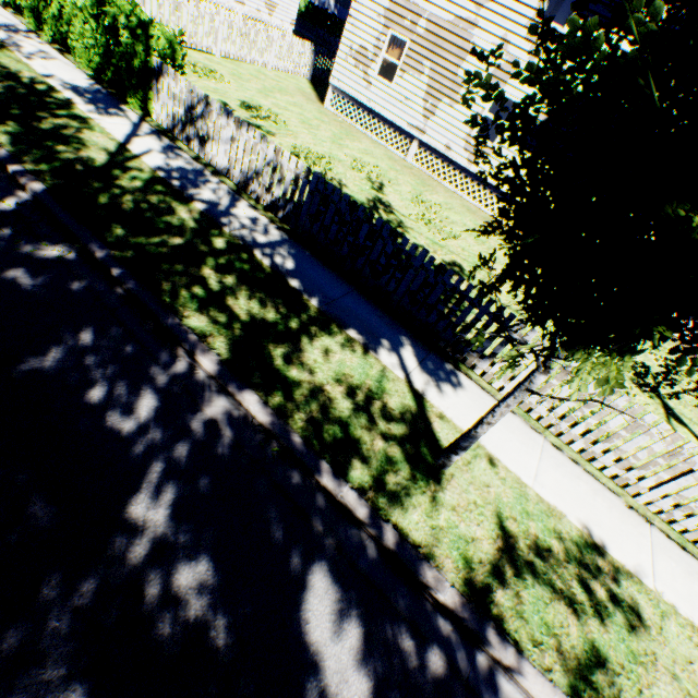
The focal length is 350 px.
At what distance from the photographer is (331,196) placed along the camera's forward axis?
6.42 m

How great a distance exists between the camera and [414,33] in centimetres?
1325

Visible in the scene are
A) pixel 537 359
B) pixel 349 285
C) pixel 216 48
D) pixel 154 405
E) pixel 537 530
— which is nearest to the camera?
pixel 537 359

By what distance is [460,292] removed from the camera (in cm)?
575

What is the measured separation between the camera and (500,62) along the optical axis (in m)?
12.2

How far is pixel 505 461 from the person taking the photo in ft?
16.0

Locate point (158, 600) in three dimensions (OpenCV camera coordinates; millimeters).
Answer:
(-1436, 1896, 2633)

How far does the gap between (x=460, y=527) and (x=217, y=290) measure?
4.38 m

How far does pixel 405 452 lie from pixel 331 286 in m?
3.23

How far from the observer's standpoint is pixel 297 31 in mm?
37250

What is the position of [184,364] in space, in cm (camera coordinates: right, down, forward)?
(-194, 19, 412)

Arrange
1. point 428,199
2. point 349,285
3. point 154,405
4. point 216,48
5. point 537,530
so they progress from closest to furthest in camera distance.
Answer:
point 154,405 → point 537,530 → point 349,285 → point 428,199 → point 216,48

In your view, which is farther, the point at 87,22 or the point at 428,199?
the point at 428,199

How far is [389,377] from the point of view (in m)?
5.14

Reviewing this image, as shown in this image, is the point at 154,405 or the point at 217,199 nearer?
the point at 154,405

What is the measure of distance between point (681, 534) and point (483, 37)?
1531cm

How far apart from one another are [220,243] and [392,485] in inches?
182

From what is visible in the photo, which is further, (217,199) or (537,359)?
(217,199)

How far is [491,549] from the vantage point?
12.7 feet

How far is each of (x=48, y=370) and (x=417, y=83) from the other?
16009 mm

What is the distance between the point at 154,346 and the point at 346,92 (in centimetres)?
1617

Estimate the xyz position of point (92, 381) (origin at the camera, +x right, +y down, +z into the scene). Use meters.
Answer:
(-2.63, 0.33, 3.57)

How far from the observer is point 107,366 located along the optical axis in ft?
12.3
